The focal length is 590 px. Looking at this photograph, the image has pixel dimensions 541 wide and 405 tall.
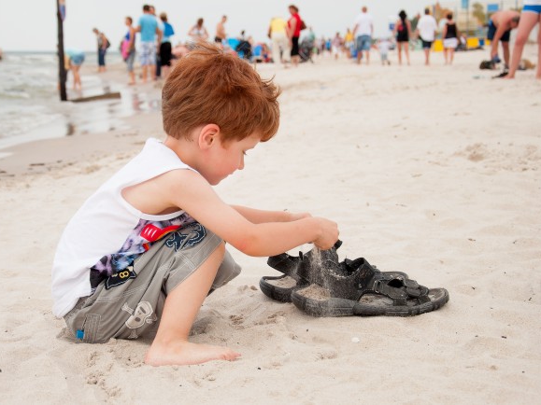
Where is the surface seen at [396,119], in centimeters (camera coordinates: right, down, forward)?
(137, -90, 640)

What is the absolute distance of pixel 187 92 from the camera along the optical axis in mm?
2036

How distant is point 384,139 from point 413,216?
7.27ft

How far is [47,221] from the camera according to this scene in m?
3.92

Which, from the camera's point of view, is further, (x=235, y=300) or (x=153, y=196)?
(x=235, y=300)

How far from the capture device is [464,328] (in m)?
2.09

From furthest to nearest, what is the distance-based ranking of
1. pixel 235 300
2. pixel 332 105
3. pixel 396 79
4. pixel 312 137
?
pixel 396 79, pixel 332 105, pixel 312 137, pixel 235 300

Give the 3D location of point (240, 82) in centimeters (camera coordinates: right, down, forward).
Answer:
(-10, -42, 205)

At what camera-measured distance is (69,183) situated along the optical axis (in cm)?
505

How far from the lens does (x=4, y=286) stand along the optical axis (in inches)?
109

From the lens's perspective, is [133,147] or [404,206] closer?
[404,206]

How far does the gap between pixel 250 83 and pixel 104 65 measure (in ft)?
98.3

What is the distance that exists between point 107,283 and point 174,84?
731 millimetres

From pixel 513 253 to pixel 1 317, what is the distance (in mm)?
2273

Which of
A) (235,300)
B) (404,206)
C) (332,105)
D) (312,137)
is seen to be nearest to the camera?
(235,300)

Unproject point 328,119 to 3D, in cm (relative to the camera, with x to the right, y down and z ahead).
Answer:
(69, -98, 701)

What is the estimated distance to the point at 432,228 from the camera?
323 cm

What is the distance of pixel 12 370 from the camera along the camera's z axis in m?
1.92

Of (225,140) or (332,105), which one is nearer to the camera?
(225,140)

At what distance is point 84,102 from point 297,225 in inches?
473

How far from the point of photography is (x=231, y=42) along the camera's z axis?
20.8 meters

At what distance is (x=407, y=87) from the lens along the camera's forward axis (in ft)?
30.6

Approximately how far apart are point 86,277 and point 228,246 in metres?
1.28
